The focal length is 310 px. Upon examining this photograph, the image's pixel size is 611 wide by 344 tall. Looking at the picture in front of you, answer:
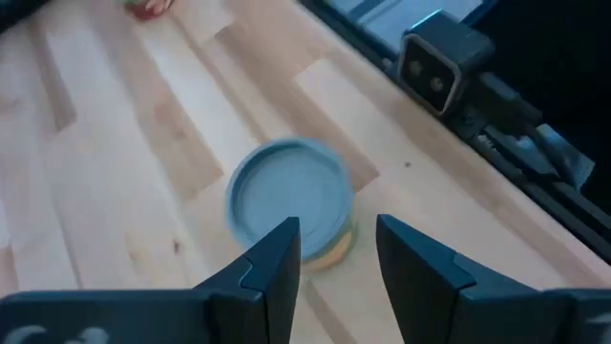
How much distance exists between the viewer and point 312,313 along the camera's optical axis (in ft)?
0.60

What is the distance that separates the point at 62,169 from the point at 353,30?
280 mm

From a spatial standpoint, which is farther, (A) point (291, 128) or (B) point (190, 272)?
(A) point (291, 128)

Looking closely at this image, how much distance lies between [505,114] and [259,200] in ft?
0.47

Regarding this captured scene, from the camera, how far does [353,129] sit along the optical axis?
0.22 meters

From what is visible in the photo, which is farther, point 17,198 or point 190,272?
point 17,198

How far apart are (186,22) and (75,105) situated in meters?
0.14

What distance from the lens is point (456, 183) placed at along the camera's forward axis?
0.631 ft

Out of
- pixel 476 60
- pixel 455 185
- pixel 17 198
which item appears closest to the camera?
pixel 476 60

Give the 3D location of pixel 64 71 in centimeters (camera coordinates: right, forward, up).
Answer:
(-25.8, 32.3, 11.0)

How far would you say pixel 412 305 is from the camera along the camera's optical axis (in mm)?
77

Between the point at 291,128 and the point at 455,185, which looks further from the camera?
the point at 291,128

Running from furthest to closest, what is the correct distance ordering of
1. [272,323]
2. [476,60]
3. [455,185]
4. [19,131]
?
[19,131]
[455,185]
[476,60]
[272,323]

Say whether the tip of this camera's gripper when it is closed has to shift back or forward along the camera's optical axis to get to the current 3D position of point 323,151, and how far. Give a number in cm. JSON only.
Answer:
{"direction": "forward", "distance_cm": 4.7}

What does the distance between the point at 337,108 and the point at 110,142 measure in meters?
0.20

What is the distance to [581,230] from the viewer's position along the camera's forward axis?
0.17 m

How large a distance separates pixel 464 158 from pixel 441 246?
0.452 ft

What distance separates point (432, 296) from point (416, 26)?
0.525 ft

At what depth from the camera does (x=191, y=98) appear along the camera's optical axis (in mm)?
268

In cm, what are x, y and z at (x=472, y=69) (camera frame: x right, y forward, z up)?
(8.7, 16.3, 5.6)

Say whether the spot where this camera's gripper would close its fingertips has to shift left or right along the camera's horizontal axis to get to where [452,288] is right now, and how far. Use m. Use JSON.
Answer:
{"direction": "right", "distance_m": 0.018}

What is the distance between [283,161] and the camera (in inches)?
6.53

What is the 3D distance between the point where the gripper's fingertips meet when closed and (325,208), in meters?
0.04

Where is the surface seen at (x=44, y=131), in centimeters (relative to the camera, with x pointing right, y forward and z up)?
(-25.3, 29.3, 4.2)

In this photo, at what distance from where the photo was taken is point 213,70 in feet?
0.91

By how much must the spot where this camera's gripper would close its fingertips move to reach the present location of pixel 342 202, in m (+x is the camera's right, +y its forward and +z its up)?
(0.006, 0.037, 0.006)

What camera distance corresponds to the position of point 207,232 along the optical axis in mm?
217
